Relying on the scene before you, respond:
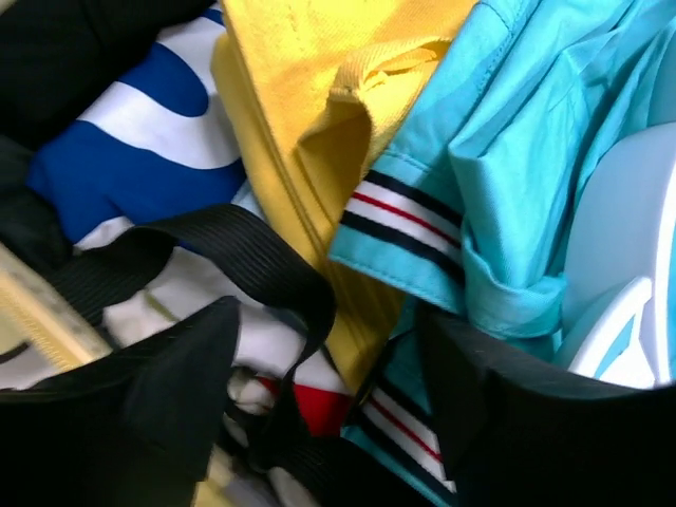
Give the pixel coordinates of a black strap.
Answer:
[243,243]

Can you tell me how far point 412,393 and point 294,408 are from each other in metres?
0.052

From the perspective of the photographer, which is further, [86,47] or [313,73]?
[86,47]

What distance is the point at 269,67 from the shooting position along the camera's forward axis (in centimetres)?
14.0

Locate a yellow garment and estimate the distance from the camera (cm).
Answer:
[306, 64], 14.4 cm

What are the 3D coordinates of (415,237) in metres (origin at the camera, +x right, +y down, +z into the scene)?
(0.021, -0.006, 0.117)

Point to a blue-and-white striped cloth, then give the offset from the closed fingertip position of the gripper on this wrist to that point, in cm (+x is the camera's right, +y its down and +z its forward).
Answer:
(160,115), offset (-6.9, -7.6, 2.1)

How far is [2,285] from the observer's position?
12.0 cm

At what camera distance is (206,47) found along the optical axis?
0.608 ft

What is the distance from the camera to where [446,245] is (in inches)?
4.61

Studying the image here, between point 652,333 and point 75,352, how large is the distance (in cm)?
16.3

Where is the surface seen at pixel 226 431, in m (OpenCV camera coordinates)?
(-0.043, 0.064, 0.153)

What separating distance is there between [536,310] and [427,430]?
0.166 feet

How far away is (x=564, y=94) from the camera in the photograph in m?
0.141

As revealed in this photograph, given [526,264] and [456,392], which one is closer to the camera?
[456,392]

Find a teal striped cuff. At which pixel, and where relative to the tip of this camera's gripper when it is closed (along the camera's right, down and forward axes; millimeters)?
(421, 226), offset (29, -25, -33)

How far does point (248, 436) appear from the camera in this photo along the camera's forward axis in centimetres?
15.4

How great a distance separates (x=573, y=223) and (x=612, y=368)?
5.1 centimetres

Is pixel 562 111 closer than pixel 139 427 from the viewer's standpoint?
No

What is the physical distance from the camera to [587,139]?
0.500ft

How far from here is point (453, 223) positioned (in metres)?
0.118
